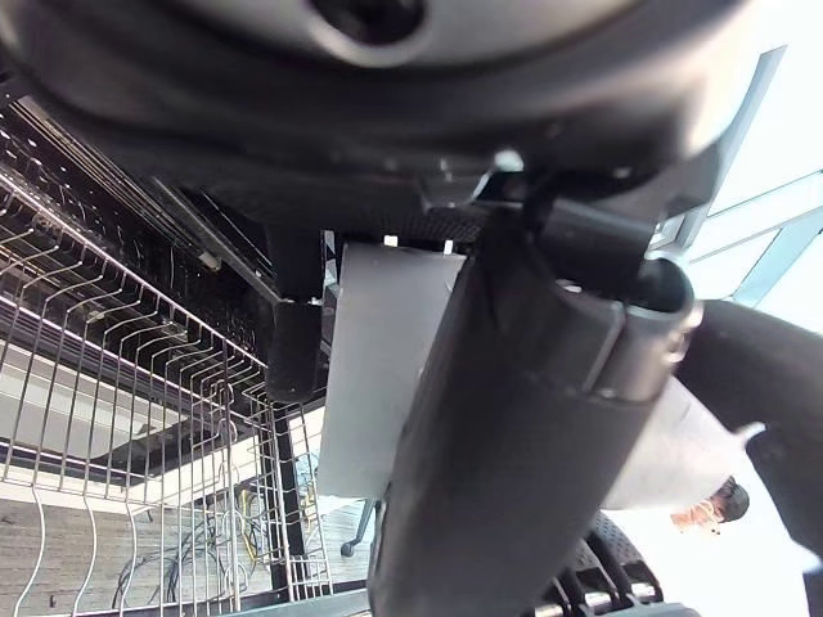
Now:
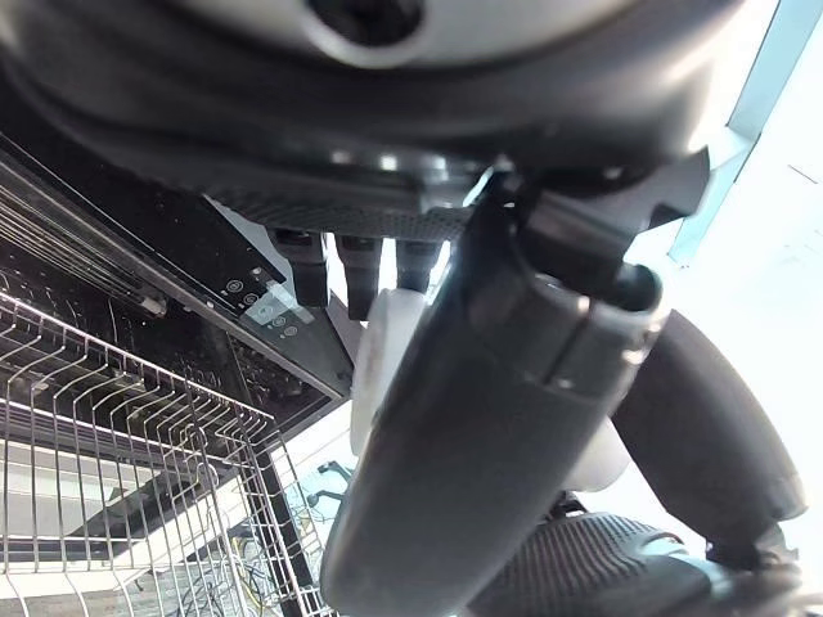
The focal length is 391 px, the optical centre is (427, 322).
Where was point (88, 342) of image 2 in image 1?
[143, 288]
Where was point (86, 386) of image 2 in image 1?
[135, 327]
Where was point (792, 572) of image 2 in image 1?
out of view
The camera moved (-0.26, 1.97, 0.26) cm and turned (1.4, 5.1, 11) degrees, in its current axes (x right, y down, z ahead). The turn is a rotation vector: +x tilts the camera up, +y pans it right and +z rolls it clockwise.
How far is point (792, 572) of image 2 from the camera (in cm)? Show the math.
Same point in image 1: out of view, so can't triangulate
Estimated depth ≈ 9.2 cm
